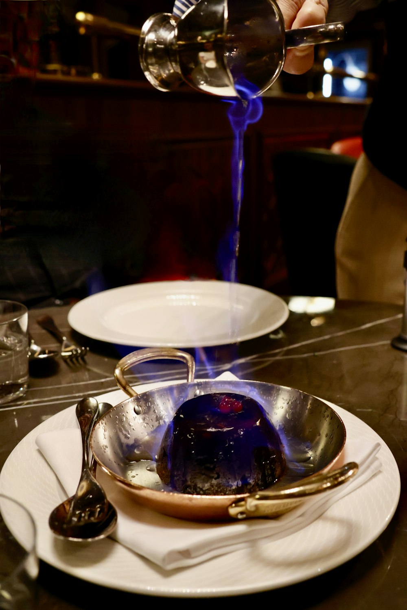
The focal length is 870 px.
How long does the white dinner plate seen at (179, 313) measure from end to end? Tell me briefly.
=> close to 268mm
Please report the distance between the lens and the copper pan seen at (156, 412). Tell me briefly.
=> The depth is 671mm.
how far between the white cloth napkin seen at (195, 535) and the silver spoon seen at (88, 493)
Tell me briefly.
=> My estimate is 78mm.
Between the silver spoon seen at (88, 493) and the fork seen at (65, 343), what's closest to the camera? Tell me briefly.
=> The silver spoon sits closer.
